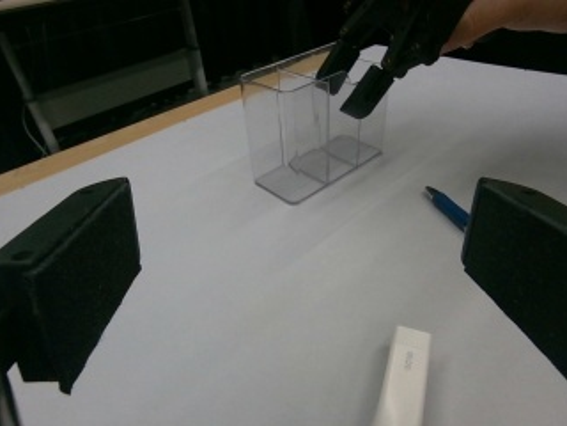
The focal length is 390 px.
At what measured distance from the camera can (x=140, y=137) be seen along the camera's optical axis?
20.50 inches

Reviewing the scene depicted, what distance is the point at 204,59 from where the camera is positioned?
244.8 cm

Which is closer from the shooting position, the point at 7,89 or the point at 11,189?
the point at 11,189

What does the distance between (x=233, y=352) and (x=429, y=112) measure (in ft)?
1.20

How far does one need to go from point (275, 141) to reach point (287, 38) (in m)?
2.79

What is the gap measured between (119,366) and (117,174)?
237mm

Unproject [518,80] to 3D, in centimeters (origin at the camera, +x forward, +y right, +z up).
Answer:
(50.9, 30.8, 17.3)

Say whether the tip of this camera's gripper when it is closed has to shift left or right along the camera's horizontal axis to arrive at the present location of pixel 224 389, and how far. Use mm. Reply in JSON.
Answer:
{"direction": "left", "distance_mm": 40}

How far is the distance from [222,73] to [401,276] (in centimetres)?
256.2

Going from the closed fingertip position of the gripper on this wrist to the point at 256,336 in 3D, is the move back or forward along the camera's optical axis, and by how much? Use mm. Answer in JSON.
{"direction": "forward", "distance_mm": 126}

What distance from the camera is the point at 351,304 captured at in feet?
0.82

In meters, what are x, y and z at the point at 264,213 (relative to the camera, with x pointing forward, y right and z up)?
(0.333, -0.016, -0.001)

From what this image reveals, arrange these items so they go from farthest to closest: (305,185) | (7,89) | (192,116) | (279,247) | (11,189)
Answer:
(7,89) → (192,116) → (11,189) → (305,185) → (279,247)

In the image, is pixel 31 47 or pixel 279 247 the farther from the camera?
pixel 31 47

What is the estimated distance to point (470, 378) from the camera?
0.676ft

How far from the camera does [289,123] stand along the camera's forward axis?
29.0 cm

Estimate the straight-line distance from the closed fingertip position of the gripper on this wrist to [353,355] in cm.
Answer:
14.0

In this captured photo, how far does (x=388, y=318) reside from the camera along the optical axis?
0.788ft

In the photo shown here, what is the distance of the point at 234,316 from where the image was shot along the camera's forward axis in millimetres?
250

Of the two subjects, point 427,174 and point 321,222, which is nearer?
point 321,222

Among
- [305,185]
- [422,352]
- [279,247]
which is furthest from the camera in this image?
[305,185]

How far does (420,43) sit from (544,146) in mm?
208

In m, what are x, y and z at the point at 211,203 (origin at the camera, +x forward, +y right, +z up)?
(0.352, -0.066, 0.009)

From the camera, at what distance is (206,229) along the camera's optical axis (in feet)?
1.06

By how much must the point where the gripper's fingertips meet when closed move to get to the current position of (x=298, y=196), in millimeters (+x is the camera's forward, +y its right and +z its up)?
(227, 6, 17)

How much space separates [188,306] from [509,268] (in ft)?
0.71

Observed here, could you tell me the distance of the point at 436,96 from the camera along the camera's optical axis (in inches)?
19.33
